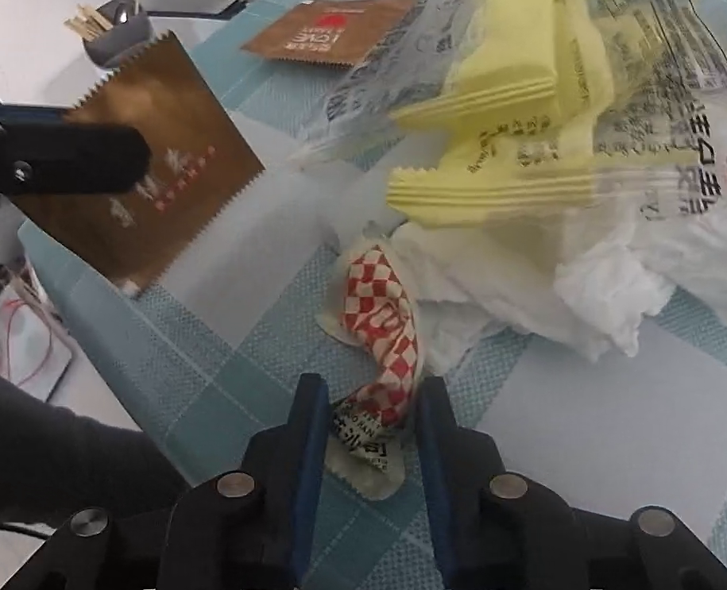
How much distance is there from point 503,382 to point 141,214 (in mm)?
116

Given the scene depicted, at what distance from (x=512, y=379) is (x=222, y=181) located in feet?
0.353

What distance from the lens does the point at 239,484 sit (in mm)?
78

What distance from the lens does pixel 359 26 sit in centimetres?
19.1

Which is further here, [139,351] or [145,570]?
[139,351]

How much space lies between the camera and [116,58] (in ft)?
1.973

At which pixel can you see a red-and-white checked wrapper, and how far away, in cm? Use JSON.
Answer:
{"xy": [380, 324], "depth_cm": 12.9}

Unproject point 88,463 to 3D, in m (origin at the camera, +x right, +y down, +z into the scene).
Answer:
(-0.209, 0.131, 0.316)

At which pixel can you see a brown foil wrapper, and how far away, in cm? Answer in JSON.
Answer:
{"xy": [167, 173], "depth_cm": 13.6}

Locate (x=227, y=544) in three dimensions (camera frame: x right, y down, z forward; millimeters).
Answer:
(-21, 39, 67)

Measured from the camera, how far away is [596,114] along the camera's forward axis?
0.313 ft

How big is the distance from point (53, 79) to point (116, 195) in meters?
0.813

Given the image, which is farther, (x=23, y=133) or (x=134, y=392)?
(x=134, y=392)

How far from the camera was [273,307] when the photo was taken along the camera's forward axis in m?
0.152

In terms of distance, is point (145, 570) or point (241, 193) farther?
point (241, 193)

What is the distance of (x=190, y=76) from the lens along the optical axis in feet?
0.402

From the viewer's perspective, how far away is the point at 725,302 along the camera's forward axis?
105 millimetres

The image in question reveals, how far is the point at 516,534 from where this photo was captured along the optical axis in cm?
6.9

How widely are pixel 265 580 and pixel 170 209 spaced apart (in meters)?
0.114
